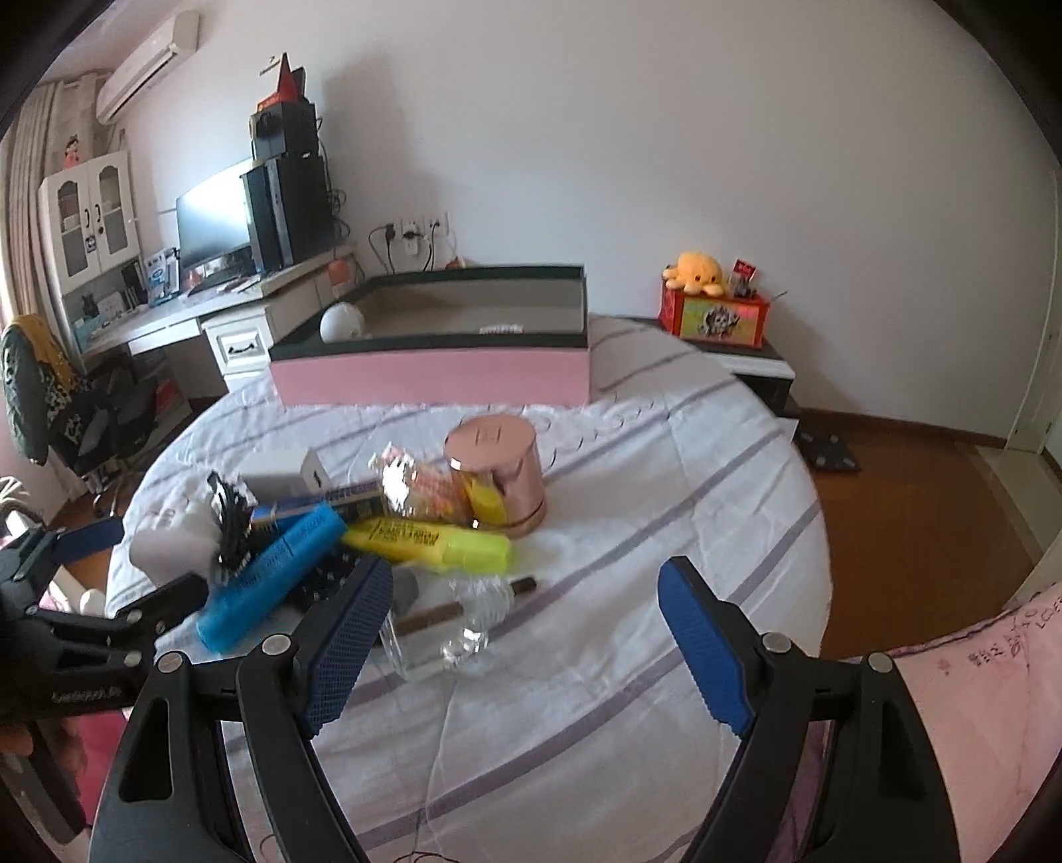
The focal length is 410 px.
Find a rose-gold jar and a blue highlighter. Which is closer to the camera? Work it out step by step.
Rose-gold jar: pixel (492, 453), depth ≈ 18.5 cm
Blue highlighter: pixel (237, 607), depth ≈ 14.8 cm
Comparison: 14.8 < 18.5
Answer: blue highlighter
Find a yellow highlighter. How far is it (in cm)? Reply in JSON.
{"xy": [448, 546], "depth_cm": 18.6}
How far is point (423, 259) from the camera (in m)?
1.272
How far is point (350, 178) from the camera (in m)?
1.104
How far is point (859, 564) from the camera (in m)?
0.896
